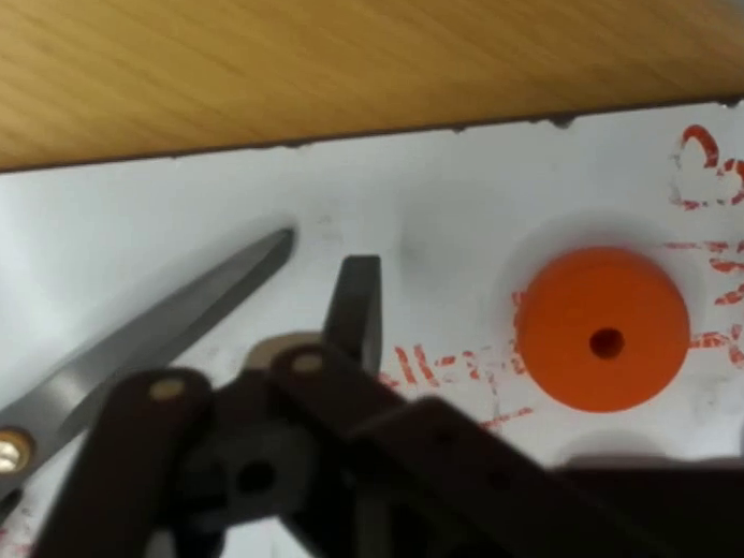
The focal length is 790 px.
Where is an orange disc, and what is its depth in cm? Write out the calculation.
Location: (601, 323)
Edge pixels: (516, 329), (688, 329)
Apparent size = 688 - 516 = 172 px
Physical size: about 3.7 cm
Depth = focal length * physical size / apparent size = 790 * 3.7 / 172 = 17.0 cm
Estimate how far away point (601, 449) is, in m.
0.188
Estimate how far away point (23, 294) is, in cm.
17.6
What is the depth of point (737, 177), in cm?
16.9
